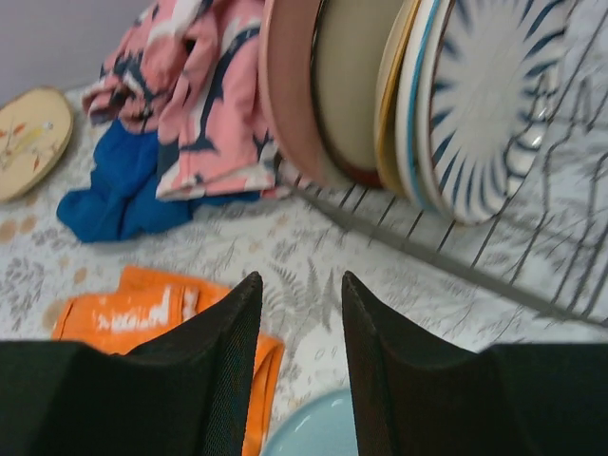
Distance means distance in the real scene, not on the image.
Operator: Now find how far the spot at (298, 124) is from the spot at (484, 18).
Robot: 13.5 centimeters
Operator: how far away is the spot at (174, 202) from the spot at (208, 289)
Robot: 10.6 centimeters
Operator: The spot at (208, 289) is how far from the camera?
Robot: 37.2 centimeters
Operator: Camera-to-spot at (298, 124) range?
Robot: 27.0 centimeters
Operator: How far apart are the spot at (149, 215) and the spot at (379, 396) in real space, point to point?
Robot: 38.5 centimeters
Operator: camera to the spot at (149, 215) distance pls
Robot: 40.6 centimeters
